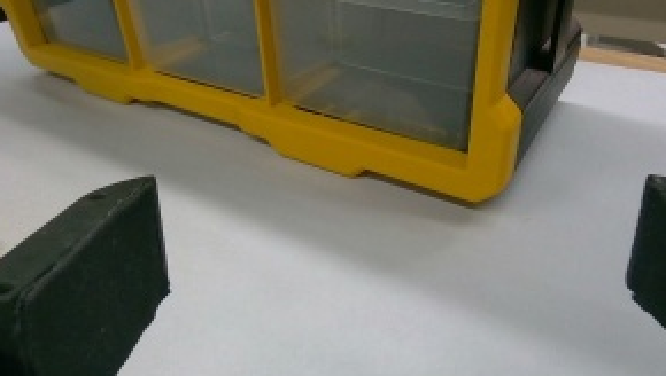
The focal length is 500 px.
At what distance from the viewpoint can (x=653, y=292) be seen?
88 mm

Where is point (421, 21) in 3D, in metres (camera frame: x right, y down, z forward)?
(0.038, -0.072, 0.211)

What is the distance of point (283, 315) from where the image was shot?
0.616ft

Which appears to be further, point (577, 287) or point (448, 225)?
point (448, 225)

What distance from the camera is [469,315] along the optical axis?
0.596 ft

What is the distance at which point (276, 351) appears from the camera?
0.175m

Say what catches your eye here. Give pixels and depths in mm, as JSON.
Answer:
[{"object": "box", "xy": [373, 60], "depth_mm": 236}]

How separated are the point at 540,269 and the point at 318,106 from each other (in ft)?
0.456

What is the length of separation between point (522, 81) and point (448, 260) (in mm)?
90

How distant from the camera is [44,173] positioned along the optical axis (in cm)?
28.2

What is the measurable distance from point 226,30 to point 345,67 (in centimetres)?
8.0

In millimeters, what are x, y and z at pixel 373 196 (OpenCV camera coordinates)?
(20, 4, 245)

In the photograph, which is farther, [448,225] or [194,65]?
[194,65]

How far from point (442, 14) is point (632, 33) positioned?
128.9cm

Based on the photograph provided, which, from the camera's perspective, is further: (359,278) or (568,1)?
(568,1)

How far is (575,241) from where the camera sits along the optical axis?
20.9cm

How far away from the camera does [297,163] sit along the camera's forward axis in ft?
0.903

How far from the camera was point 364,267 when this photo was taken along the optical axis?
8.07 inches
